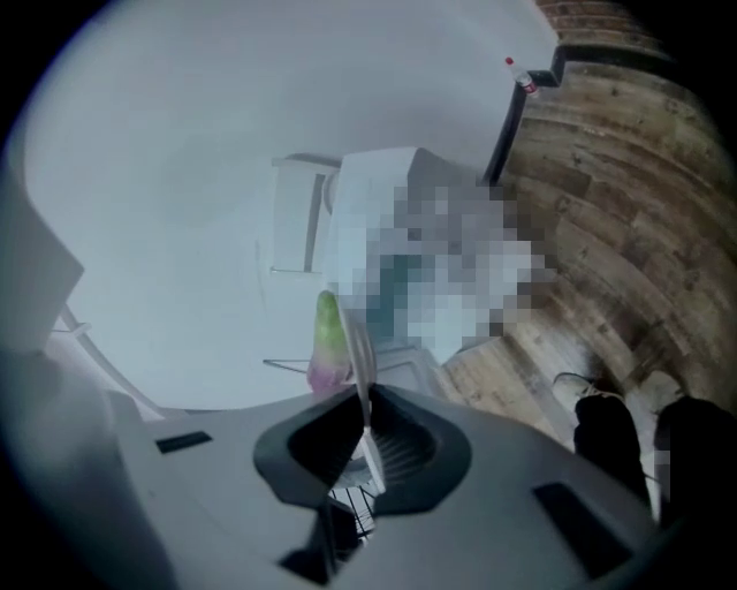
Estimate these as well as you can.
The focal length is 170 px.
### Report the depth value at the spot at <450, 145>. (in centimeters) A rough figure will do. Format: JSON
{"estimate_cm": 45}

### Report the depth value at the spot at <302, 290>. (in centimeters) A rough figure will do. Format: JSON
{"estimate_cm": 64}

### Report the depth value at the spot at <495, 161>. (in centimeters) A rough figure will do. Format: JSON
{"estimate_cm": 52}

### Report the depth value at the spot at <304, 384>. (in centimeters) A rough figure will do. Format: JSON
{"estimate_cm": 112}

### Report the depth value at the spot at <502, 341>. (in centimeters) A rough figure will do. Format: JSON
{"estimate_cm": 63}

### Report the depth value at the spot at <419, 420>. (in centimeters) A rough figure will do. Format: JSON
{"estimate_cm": 7}

